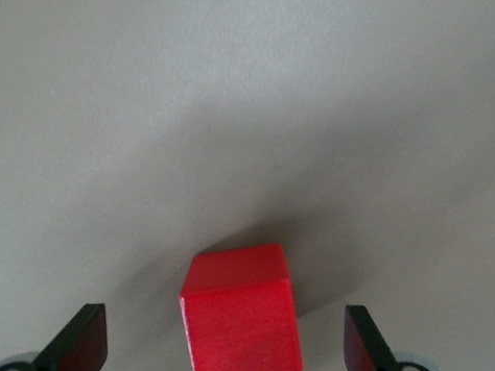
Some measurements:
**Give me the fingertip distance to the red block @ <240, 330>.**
1.0cm

